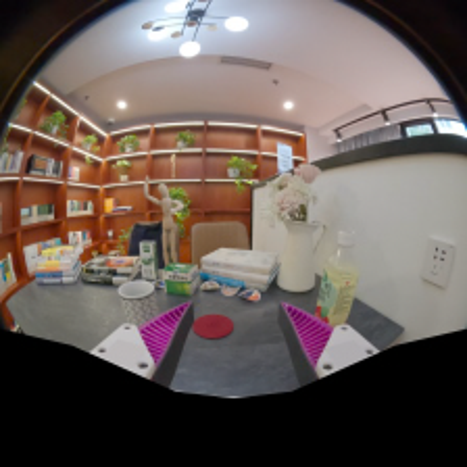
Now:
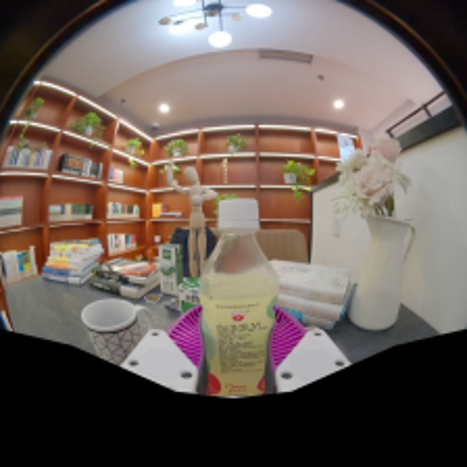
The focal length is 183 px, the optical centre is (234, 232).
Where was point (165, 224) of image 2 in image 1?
[117, 218]
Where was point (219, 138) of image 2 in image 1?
[169, 134]
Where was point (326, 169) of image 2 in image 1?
[269, 164]
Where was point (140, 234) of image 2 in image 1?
[94, 230]
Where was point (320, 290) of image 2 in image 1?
[253, 266]
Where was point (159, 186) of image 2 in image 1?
[111, 182]
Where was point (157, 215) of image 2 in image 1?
[109, 210]
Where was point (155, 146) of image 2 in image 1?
[109, 142]
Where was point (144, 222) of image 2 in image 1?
[98, 217]
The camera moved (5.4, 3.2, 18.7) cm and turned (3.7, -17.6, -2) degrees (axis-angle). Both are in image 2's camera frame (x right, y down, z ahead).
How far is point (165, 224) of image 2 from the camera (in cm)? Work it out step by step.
Match in image 1: (117, 218)
Lens distortion: too large to triangulate
Depth ≈ 264.4 cm
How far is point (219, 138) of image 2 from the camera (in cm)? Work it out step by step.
Match in image 1: (169, 134)
Lens distortion: too large to triangulate
Depth ≈ 240.6 cm
